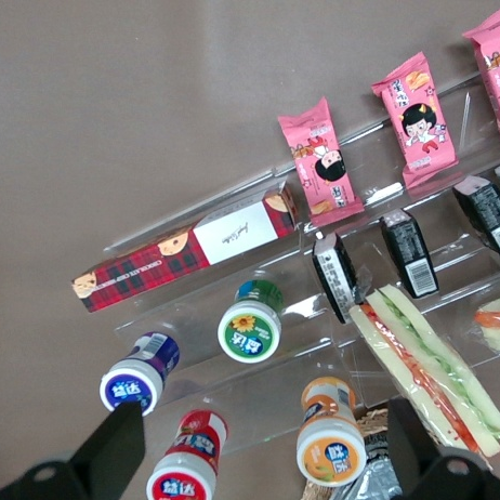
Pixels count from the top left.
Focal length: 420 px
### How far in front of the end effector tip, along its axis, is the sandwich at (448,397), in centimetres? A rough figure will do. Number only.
15

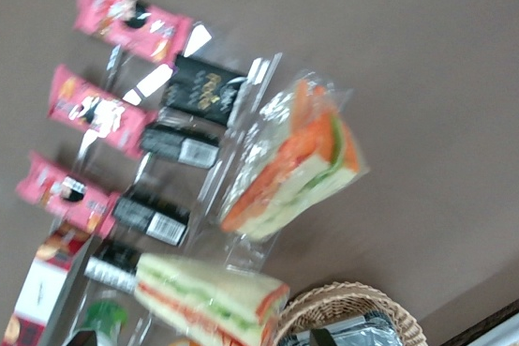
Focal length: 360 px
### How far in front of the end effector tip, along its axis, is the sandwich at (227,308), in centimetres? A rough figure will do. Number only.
13

